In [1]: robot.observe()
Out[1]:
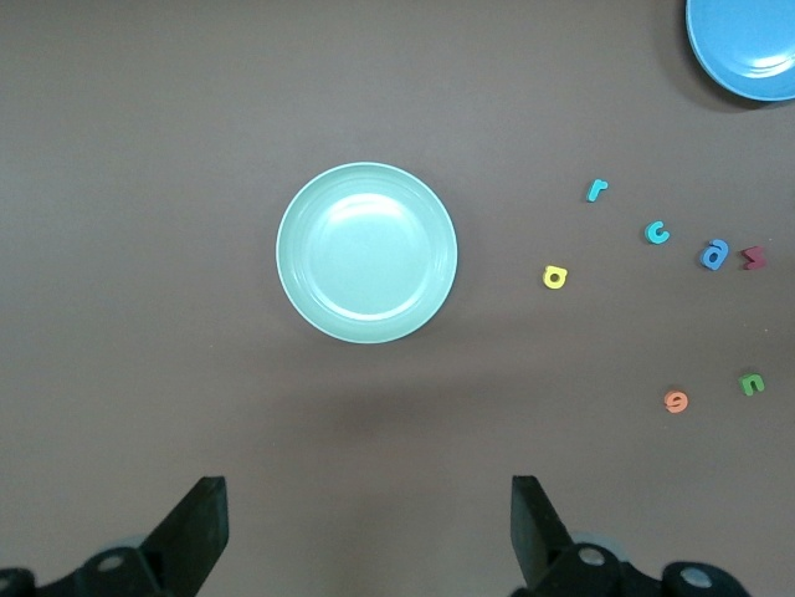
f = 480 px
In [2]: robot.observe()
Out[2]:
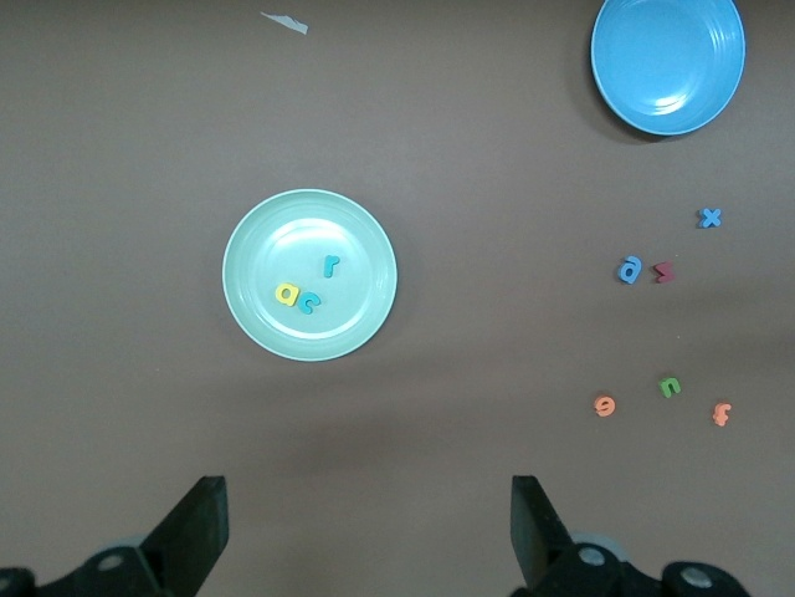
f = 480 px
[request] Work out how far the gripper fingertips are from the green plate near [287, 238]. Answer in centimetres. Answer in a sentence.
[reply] It measures 44.1 cm.
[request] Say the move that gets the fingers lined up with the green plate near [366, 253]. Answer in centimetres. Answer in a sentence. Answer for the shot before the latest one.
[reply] I'd say 2.9 cm left and 8.6 cm up.
